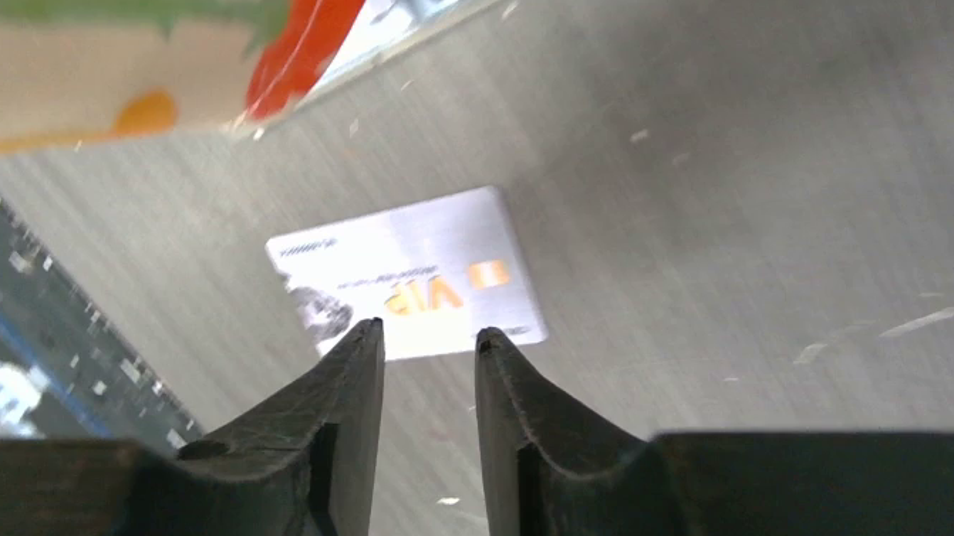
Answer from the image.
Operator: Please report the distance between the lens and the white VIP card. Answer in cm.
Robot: 19.6 cm
